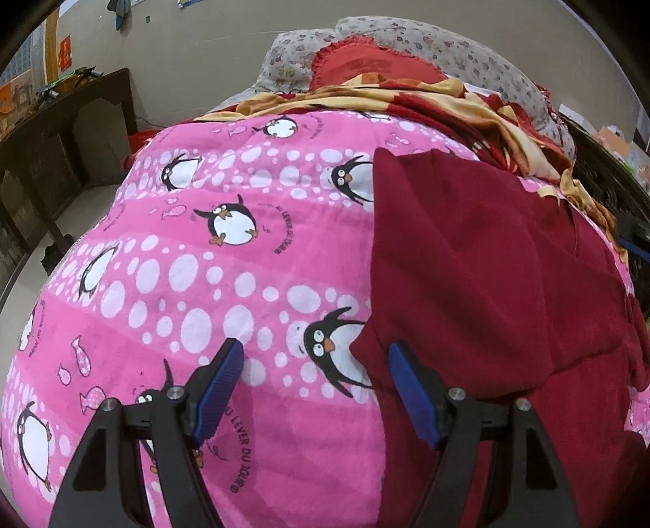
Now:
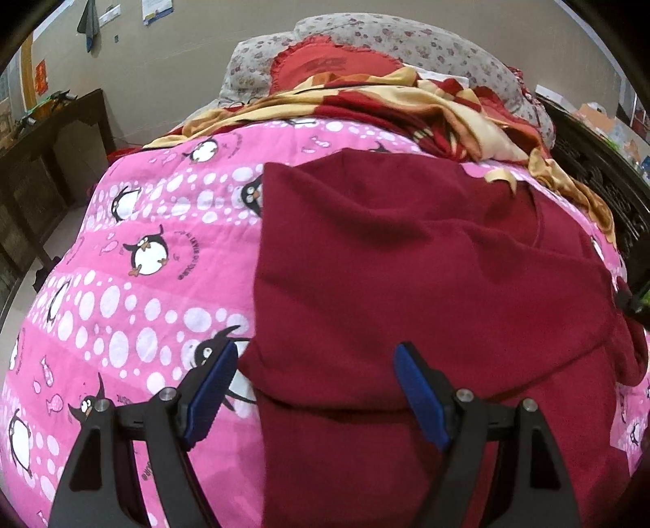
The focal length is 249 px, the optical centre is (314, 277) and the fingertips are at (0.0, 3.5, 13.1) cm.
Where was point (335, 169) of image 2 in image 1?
[427, 166]
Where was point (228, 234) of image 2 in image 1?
[323, 213]
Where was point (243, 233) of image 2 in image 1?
[339, 214]
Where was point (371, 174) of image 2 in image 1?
[454, 176]
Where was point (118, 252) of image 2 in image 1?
[188, 218]
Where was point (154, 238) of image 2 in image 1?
[234, 207]
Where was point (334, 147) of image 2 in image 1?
[413, 145]
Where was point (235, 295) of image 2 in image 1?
[341, 275]
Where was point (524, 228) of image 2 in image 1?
[566, 238]
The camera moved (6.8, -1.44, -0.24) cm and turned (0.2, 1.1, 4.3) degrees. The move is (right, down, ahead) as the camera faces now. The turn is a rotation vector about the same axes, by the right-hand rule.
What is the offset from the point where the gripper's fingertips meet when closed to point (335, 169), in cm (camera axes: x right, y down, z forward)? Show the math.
In image 1: (427, 166)
Lens distortion: too large to triangulate
Depth ≈ 18.4 cm
Right of the camera ≈ 1.7 cm
Down from the camera ≈ -8.6 cm
Offset = (right, down, depth) − fingertips = (1.7, -8.6, 18.4) − (0.0, 3.5, 13.1) = (1.7, -12.1, 5.3) cm
Would closing now pinch that exact spot? no
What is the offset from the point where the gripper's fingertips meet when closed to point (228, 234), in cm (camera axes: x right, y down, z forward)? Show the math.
In image 1: (323, 213)
Lens distortion: small
Corrected for the turn = (323, 213) rotated by (-0.2, -1.1, -4.3) degrees = (313, 214)
Shift in x = 313 − 228 = 85 px
Pixels from centre = 313 − 314 = -1 px
Depth = (focal length × move right − pixels from centre × move ahead) ÷ shift = (249 × 6.8 − (-1) × (-0.24)) ÷ 85 = (1693.2 − 0.24) ÷ 85 = 1692.96 ÷ 85 = 19.9 cm
Right of the camera ≈ -7.2 cm
Down from the camera ≈ -3.6 cm
Offset = (right, down, depth) − fingertips = (-7.2, -3.6, 19.9) − (0.0, 3.5, 13.1) = (-7.2, -7.1, 6.8) cm
Would closing now pinch that exact spot? no
